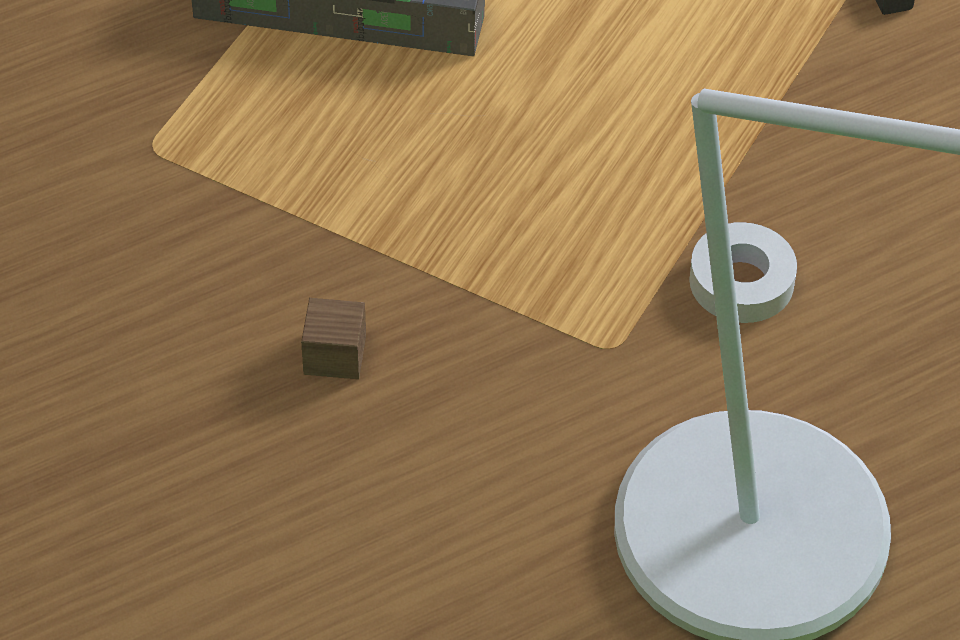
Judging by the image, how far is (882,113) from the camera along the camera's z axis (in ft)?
5.97

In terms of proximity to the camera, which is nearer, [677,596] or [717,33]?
[677,596]

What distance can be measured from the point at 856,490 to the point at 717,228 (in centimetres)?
26.9

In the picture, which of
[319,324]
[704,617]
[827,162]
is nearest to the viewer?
[704,617]

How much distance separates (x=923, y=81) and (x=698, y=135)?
1.696 ft

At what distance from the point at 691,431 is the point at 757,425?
0.04m

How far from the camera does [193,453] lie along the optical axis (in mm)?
1644

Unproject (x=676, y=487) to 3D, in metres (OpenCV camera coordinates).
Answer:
(0.117, 0.100, 1.611)

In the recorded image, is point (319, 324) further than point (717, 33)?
No

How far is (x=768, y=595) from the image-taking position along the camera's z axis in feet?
5.13

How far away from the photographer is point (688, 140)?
180.2 centimetres

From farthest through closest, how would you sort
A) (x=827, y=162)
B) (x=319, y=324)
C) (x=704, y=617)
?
(x=827, y=162)
(x=319, y=324)
(x=704, y=617)

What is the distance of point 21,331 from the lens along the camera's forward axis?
170.0 cm

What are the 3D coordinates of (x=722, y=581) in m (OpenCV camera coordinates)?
(0.141, 0.152, 1.571)

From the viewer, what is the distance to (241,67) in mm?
1839

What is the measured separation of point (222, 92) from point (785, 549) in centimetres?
51.5

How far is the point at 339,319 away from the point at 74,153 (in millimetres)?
248

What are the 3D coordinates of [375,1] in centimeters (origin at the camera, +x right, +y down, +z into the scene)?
(-7.0, -21.4, 182.1)

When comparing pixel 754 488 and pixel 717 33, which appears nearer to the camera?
pixel 754 488

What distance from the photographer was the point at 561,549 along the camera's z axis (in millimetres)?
1604

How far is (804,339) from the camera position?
1.70m

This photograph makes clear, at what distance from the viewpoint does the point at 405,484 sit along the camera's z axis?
1632mm

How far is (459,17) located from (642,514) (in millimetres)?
402
